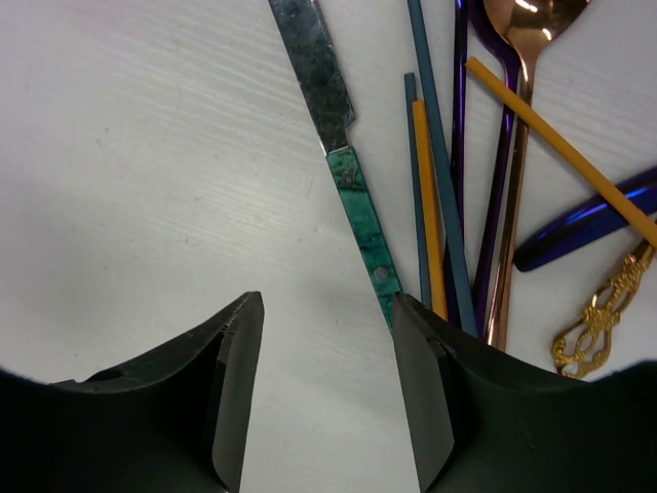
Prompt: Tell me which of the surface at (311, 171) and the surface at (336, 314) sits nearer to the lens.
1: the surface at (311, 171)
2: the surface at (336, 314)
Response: 1

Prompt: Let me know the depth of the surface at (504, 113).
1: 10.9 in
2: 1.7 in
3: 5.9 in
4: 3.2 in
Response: 3

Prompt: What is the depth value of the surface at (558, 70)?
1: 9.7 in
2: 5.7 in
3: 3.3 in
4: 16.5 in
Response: 2

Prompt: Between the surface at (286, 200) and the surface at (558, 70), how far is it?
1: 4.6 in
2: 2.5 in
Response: 1

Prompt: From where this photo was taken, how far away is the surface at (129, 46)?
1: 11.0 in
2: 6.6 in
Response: 2

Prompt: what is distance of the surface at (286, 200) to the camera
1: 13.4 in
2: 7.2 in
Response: 2

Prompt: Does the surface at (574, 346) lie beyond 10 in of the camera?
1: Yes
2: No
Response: 2

